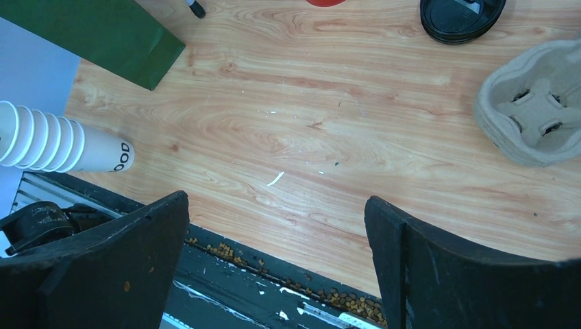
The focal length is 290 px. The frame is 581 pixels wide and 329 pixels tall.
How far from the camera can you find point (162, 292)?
0.118m

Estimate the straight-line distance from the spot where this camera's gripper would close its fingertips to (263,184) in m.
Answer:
0.309

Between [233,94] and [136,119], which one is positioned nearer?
[233,94]

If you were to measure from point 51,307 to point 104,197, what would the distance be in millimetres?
608

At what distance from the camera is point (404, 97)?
1.306ft

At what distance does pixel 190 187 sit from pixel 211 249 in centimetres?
11.0

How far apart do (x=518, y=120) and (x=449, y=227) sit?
141mm

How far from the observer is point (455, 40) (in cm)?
36.7

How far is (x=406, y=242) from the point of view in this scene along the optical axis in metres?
0.095

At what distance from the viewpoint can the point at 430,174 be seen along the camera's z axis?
37.3 centimetres

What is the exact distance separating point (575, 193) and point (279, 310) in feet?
1.263

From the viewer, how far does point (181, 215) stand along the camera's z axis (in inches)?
5.44

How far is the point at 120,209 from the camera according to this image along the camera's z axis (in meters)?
0.564

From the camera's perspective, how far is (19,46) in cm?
62.1

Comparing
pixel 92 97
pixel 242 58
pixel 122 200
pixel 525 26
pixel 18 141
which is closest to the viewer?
pixel 525 26

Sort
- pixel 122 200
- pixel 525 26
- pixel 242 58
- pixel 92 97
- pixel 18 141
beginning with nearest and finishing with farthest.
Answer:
pixel 525 26 → pixel 18 141 → pixel 242 58 → pixel 122 200 → pixel 92 97

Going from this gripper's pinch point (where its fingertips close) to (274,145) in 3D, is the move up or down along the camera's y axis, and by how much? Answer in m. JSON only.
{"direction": "up", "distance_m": 0.045}

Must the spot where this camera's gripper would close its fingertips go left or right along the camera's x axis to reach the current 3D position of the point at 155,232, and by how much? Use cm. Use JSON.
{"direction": "left", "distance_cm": 4.5}

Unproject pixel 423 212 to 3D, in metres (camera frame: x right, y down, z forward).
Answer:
(0.172, 0.062, 0.370)

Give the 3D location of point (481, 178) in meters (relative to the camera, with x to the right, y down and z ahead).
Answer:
(0.234, 0.019, 0.352)

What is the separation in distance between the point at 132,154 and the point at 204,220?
210 millimetres

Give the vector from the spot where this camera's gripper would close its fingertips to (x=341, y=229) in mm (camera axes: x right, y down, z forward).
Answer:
(80, 73, 254)

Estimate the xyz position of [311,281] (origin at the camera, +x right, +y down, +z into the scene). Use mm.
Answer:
(35, 172, 426)

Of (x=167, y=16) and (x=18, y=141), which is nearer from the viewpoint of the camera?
(x=18, y=141)

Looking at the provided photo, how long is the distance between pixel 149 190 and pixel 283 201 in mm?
268

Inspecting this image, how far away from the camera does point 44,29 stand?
386 mm

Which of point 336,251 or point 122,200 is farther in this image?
point 122,200
